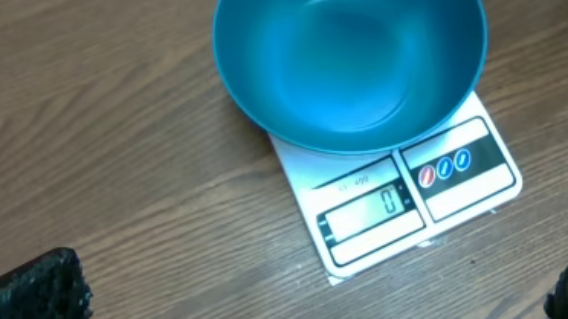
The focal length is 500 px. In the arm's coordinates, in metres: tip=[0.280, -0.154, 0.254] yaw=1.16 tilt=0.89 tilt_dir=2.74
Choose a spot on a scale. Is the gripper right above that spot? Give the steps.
Scale: at (399, 202)
Spot straight below the gripper: (327, 316)
Offset right in the picture ≈ 0.049 m
Offset up in the picture ≈ 0.074 m
Picture right, in the arm's axes = (cos(yaw), sin(yaw)) = (cos(1.16), sin(1.16)) = (0.399, 0.917)
Picture up, in the arm's axes = (-sin(yaw), cos(yaw)) = (-0.917, 0.399)
Move = offset right * picture right + offset up * picture up = 0.049 * (0.399, 0.917) + 0.074 * (-0.917, 0.399) = (-0.048, 0.074) m
Goal = tip + move = (0.280, -0.154) + (-0.048, 0.074) = (0.232, -0.080) m
Distance to move = sqrt((-0.048)^2 + 0.074^2) = 0.088 m
Lined up (within 0.02 m)? 0.088 >= 0.02, so no
